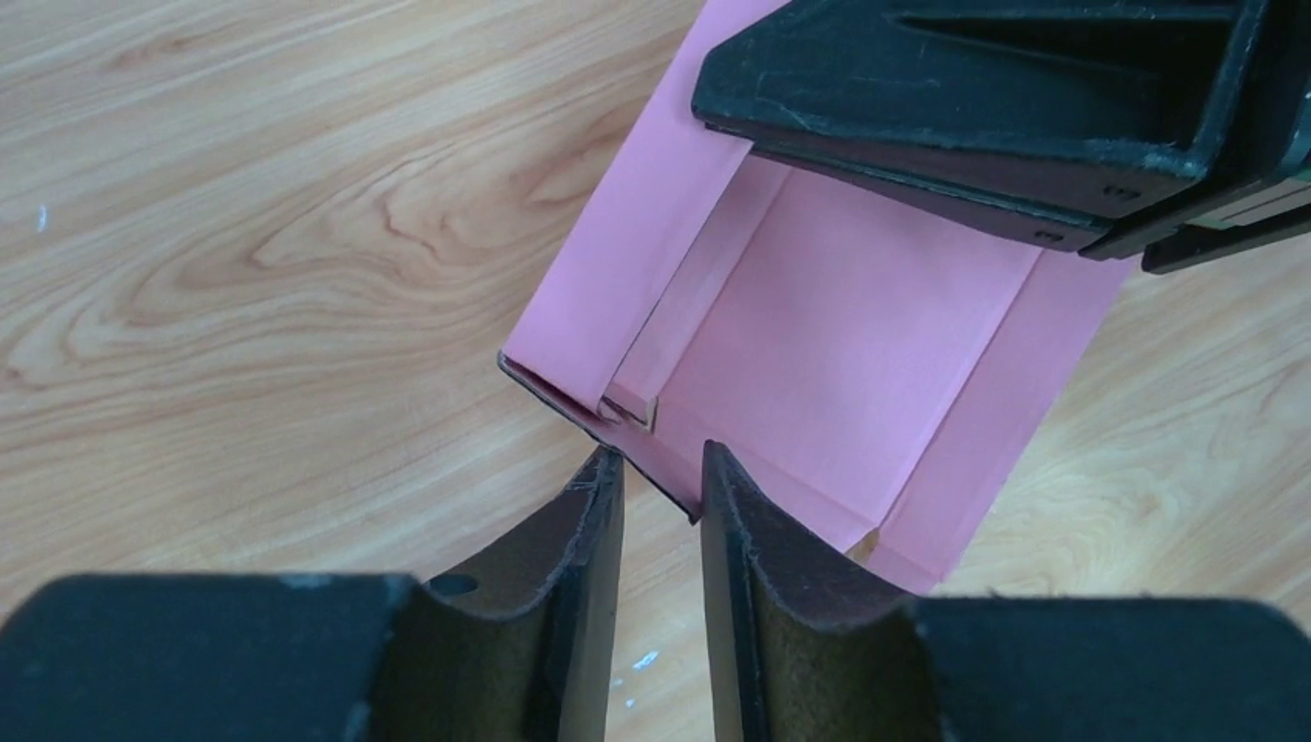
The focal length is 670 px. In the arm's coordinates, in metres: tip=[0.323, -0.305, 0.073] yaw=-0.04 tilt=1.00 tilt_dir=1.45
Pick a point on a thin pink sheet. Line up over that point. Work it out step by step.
Thin pink sheet: at (858, 343)
Where the gripper would land: (637, 453)
Offset right in the image: about 0.070 m
Offset up in the image: about 0.036 m
Image right, in the arm's axes = (cos(yaw), sin(yaw)) = (cos(-0.04), sin(-0.04)) = (0.999, -0.040)
Image up, in the arm's axes = (-sin(yaw), cos(yaw)) = (0.040, 0.999)
Move = offset right * image right + offset up * image up = 0.070 * (0.999, -0.040) + 0.036 * (0.040, 0.999) = (0.071, 0.033) m
Goal = tip + move = (0.323, -0.305) + (0.071, 0.033) = (0.394, -0.272) m
Length of the move = sqrt(0.071^2 + 0.033^2) = 0.078 m
Already lined up (within 0.02 m)? 0.078 >= 0.02, so no
